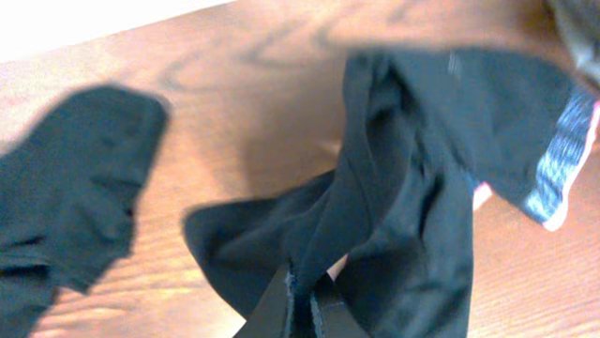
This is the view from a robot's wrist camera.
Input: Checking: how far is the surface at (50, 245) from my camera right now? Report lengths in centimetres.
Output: 29.4
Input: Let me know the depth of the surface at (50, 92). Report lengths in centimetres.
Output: 38.2
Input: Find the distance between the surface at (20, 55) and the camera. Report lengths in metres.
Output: 0.396
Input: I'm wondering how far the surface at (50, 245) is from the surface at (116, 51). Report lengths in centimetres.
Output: 25.2
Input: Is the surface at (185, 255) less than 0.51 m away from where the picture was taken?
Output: Yes.
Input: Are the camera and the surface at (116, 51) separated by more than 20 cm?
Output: Yes.
